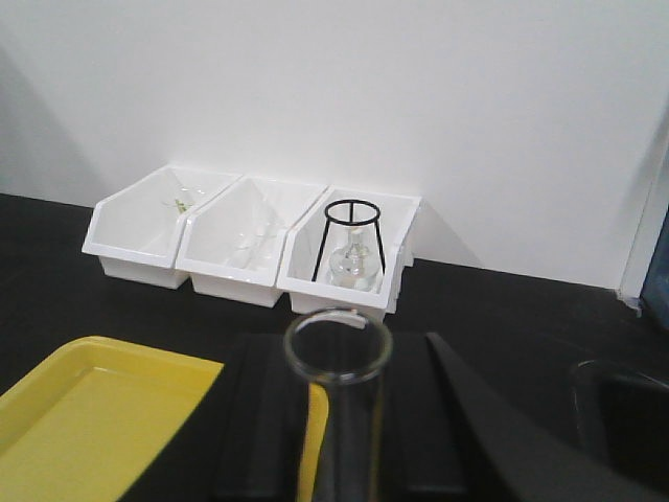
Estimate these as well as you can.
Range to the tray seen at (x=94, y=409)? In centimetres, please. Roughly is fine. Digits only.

57

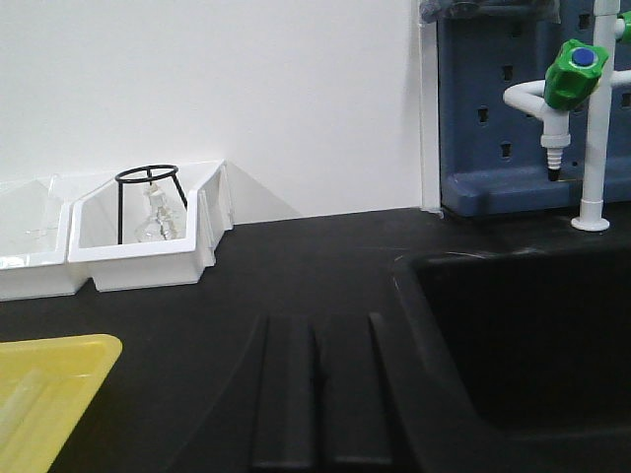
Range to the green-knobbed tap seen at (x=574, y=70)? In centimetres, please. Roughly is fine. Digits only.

40

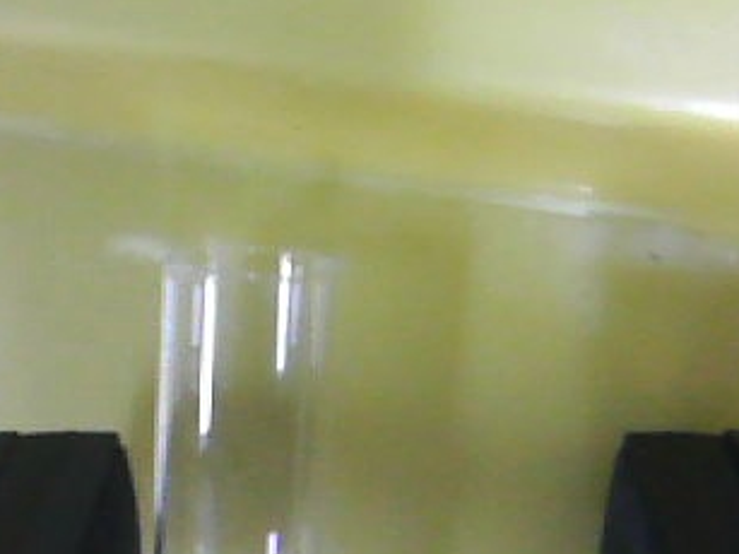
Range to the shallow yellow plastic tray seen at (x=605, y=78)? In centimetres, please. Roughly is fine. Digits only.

10

